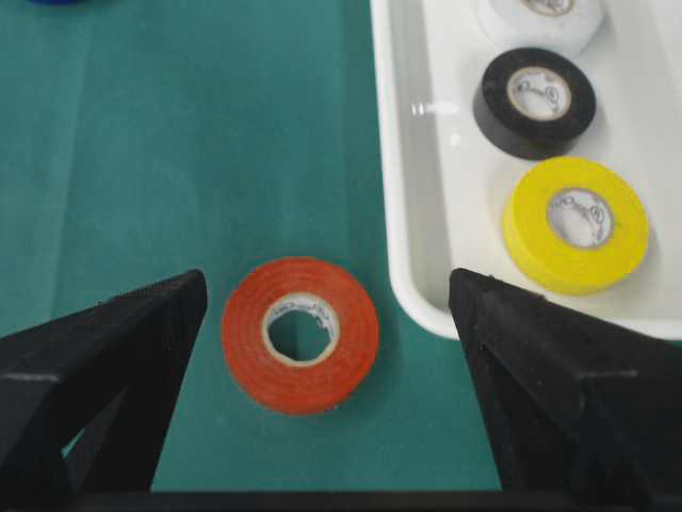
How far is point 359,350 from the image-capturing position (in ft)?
1.054

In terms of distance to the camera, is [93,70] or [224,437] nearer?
[224,437]

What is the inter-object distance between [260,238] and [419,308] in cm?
9.5

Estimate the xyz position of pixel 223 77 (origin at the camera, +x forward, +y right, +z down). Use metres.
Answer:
(0.396, -0.065, -0.108)

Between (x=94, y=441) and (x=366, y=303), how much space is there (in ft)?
0.713

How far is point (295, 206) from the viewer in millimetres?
367

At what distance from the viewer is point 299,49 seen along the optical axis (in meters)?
0.411

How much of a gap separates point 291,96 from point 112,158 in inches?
4.14

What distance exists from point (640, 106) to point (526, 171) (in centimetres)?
9.4

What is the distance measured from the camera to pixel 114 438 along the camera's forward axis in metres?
0.122

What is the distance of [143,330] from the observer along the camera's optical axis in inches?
4.65

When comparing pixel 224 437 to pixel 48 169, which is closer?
pixel 224 437

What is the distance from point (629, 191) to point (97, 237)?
0.279 m

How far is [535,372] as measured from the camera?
103 mm

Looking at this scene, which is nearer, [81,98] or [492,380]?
[492,380]

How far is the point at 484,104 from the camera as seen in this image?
0.387 m

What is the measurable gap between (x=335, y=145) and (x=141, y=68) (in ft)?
0.390

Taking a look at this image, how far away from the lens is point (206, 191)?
1.198ft

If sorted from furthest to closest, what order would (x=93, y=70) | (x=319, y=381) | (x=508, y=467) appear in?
(x=93, y=70), (x=319, y=381), (x=508, y=467)

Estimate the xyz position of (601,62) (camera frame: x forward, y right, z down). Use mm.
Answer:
(433, 165, -128)

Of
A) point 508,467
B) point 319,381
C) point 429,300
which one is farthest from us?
point 429,300

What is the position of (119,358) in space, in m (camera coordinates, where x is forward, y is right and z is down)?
(0.109, -0.034, 0.014)

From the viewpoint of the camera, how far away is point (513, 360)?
0.370 ft
